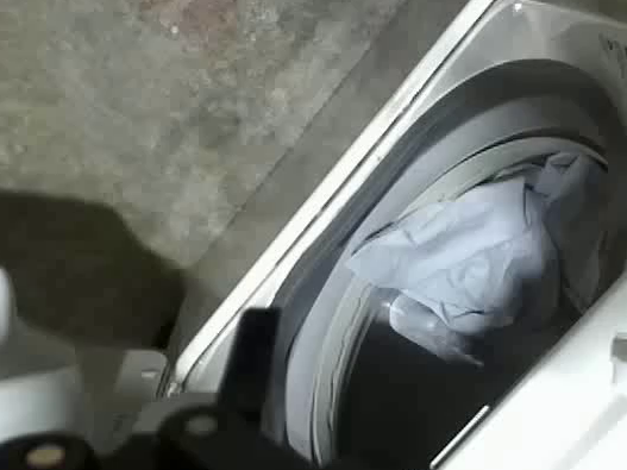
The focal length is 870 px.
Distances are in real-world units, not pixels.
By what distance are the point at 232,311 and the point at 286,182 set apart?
23.0cm

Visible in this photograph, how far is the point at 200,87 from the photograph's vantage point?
1.276m

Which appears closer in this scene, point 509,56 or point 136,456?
point 136,456

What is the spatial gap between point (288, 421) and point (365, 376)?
0.115 m

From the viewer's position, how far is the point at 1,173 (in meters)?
1.312

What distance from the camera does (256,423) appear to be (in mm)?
128

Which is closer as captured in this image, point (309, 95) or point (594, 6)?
point (594, 6)

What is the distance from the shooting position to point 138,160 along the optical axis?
1314 mm

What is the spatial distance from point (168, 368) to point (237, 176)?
16.19 inches

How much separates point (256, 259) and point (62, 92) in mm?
454

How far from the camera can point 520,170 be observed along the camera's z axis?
0.941 metres

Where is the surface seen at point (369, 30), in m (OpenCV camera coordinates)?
(0.082, -0.296, 1.257)

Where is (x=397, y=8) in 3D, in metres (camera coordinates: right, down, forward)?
(0.122, -0.324, 1.246)

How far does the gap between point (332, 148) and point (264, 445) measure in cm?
93.2

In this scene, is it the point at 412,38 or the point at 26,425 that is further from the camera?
the point at 412,38

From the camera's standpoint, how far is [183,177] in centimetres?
132.9

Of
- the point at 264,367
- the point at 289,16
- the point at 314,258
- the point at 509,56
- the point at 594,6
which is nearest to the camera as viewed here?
the point at 264,367

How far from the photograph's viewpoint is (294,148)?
4.247ft

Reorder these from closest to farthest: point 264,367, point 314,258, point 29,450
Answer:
point 29,450 < point 264,367 < point 314,258

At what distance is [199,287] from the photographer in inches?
49.50

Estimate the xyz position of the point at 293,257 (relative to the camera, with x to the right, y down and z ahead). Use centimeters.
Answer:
(-2.2, 2.5, 96.9)

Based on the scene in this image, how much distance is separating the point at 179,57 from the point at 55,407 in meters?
0.661

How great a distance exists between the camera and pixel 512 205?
0.959 metres
